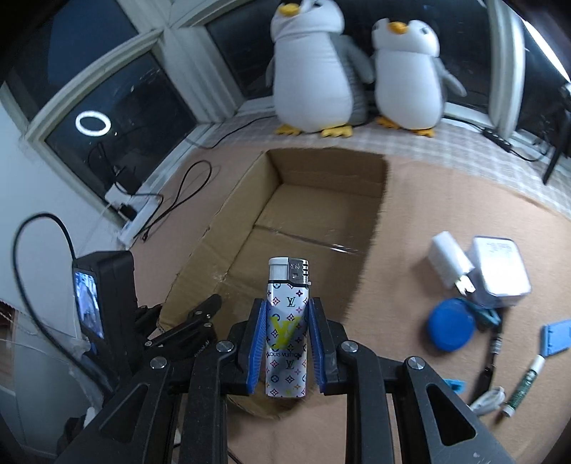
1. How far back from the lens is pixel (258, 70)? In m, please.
0.439 m.
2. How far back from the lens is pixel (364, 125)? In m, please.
0.347 m.
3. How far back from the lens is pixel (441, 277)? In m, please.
0.178 m.
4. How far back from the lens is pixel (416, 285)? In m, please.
0.191 m.
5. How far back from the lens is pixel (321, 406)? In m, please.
0.164 m.
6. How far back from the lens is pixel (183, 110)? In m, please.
0.502 m.
